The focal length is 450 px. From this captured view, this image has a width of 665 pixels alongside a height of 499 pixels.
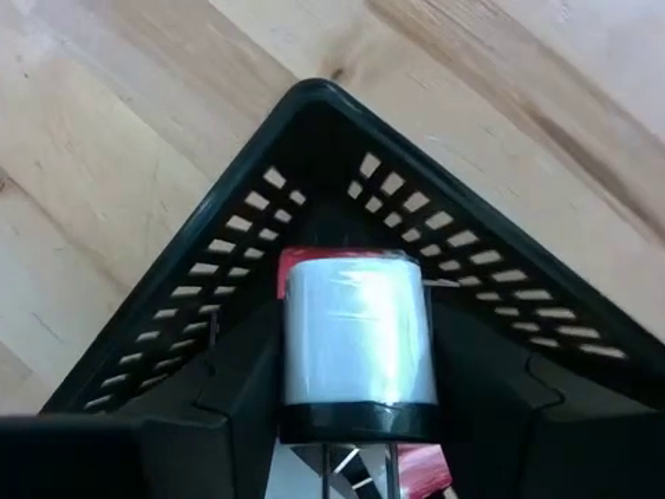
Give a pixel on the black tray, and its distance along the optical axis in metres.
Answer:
(222, 290), 0.127 metres

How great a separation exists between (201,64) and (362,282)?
100 mm

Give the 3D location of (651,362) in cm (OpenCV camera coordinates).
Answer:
(6.3, 2.2, 9.1)

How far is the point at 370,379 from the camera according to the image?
84 millimetres

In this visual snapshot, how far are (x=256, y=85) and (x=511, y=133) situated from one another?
0.273 ft

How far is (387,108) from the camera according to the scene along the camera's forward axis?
14.6 cm

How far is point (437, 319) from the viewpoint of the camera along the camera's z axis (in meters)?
0.09

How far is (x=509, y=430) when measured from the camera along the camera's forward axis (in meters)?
0.07

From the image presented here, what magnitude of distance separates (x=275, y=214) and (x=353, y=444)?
0.06 metres

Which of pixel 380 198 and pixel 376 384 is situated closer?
pixel 376 384

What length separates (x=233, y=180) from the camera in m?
0.09

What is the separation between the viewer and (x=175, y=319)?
0.12 meters

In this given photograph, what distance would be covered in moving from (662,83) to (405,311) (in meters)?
0.12

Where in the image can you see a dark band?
(360,423)

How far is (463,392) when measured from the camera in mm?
80

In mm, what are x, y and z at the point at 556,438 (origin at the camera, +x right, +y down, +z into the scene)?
(27, 23, 55)

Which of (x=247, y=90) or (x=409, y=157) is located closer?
(x=409, y=157)

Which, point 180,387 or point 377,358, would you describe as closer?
point 180,387

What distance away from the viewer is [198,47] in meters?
0.15
